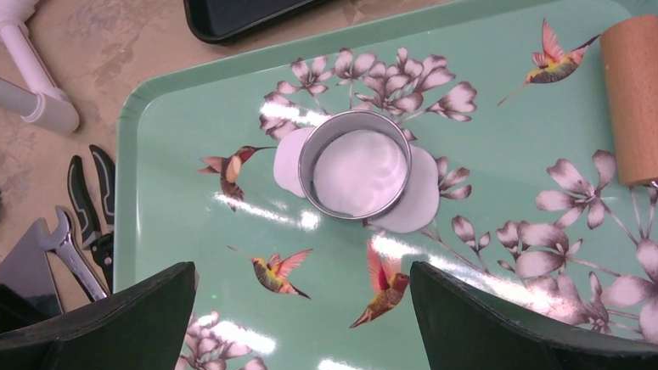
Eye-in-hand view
Query: To be horizontally centred in the wrist-camera photo, does the green tray at <545, 224> need to move right or left?
Result: Left
Query: Is 0.3 meters of forward travel enough to carry the fingertips beyond the point where they line up with the wooden rolling pin at <630, 40>?
Result: Yes
Query: Image-space vertical direction needed to move the green tray at <545, 224> onto the wooden rolling pin at <630, 40>: up or down?
Result: Up
